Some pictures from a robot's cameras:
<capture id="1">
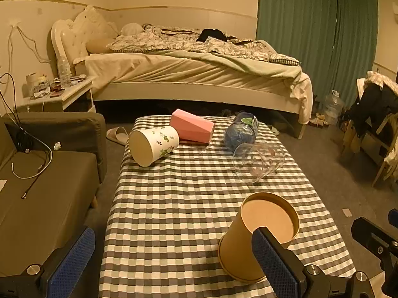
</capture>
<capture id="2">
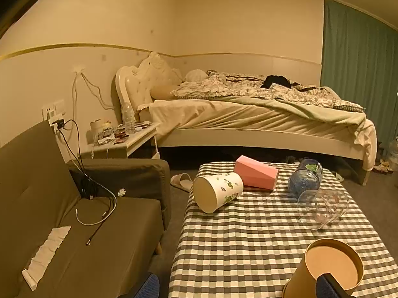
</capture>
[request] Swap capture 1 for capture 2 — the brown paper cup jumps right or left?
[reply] right
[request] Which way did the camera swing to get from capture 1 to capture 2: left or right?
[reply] left
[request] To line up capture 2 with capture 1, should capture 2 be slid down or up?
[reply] up
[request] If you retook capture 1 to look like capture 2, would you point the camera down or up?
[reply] up
